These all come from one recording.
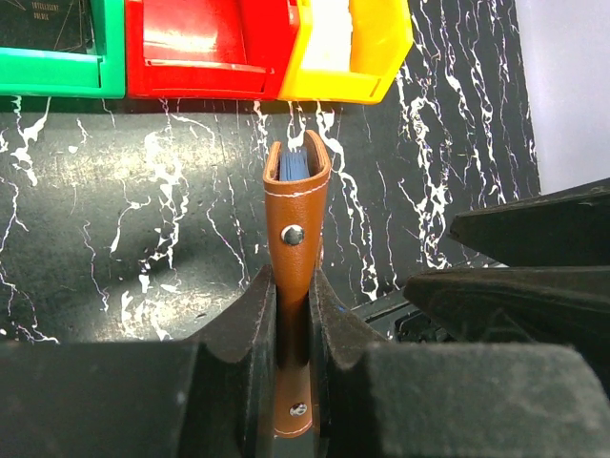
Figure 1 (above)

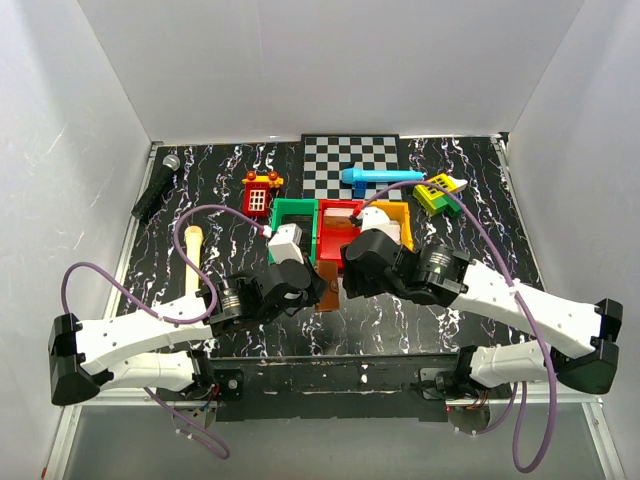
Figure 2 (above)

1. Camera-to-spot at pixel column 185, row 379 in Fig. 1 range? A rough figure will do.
0.03 meters, roughly.
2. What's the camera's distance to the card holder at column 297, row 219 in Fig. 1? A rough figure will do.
Looks like 0.11 meters.
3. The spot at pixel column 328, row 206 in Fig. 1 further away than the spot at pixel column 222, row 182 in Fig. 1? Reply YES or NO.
YES
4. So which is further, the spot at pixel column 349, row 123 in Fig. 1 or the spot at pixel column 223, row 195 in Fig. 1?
I'd go with the spot at pixel column 349, row 123 in Fig. 1.
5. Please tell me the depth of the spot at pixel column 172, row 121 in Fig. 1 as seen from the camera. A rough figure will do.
Roughly 0.30 meters from the viewpoint.
